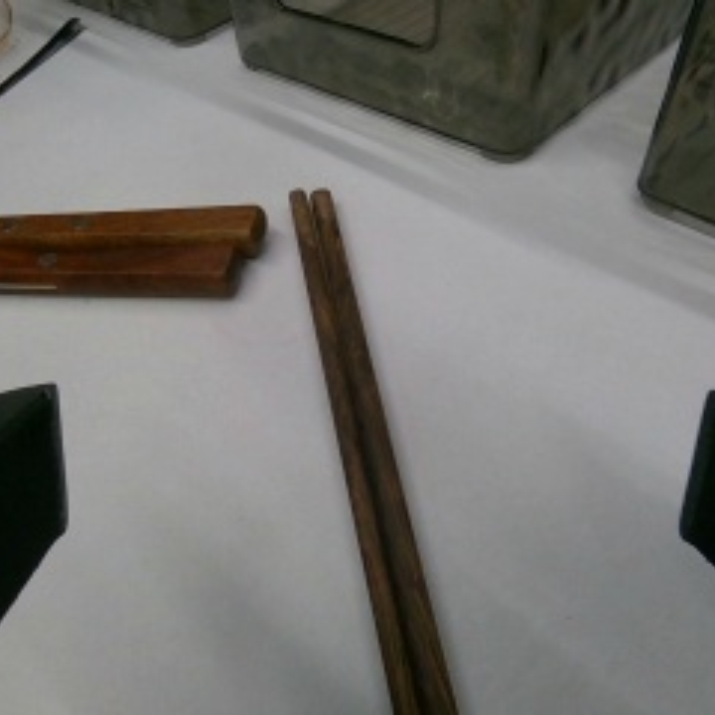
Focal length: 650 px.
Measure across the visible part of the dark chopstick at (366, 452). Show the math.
True span: about 1.2 cm
Edges: (343, 458), (392, 447)
Span in pixels = sqrt((392 - 343)^2 + (458 - 447)^2) = 50 px
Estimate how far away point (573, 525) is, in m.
0.136
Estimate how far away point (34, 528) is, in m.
0.079
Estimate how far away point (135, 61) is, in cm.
31.7
